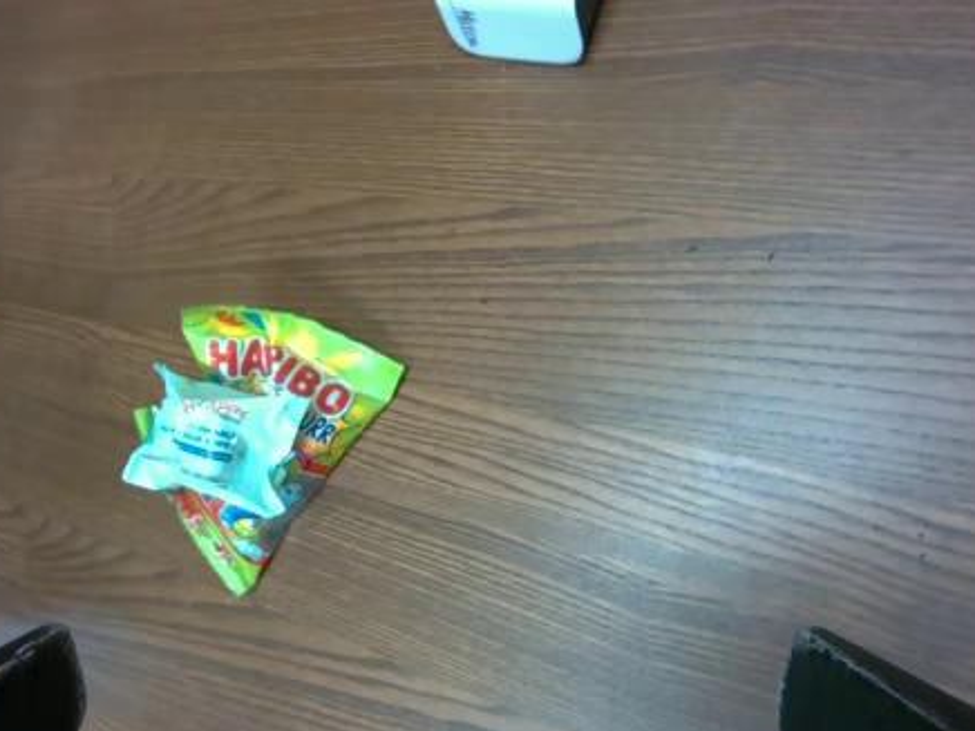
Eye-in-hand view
how far left-right is the colourful packet near x=267, y=354 relative to the hand
A rough figure will do.
4 inches left
What distance along the pointing axis separates the jaws from the colourful packet near x=267, y=354? A rough figure will do.
14 inches
